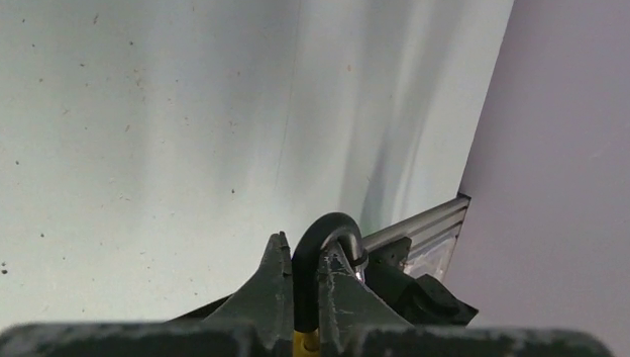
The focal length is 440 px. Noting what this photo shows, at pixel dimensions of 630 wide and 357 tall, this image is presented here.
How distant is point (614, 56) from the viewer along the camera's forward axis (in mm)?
595

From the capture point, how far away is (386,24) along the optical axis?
414 mm

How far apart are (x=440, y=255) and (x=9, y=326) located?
65.1cm

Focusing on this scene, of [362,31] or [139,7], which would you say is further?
[362,31]

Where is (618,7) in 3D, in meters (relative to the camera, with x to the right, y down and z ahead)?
(0.408, -0.229, 0.583)

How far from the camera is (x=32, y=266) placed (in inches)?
9.63

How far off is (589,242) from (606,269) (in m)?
0.046

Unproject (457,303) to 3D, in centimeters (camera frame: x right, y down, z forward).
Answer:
(15.9, 13.9, 47.8)

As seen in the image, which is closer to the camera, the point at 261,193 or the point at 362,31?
the point at 261,193

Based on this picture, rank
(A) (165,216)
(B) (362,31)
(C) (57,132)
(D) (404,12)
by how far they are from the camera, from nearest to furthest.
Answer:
(C) (57,132)
(A) (165,216)
(B) (362,31)
(D) (404,12)

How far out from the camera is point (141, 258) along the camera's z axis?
11.76 inches

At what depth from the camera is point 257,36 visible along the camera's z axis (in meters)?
0.307

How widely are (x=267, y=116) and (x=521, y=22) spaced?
0.510m

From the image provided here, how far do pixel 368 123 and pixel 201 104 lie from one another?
0.205 metres

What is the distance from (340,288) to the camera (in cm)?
9.4

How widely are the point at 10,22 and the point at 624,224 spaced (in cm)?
73.2

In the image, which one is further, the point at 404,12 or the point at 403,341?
the point at 404,12

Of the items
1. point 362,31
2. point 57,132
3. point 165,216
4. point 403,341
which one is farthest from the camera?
point 362,31

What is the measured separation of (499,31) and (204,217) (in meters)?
0.509

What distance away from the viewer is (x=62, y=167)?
23.8 cm

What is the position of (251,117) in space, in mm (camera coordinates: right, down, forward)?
(-48, -46, 330)

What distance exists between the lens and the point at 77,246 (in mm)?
260

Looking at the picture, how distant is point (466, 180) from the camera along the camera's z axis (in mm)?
764
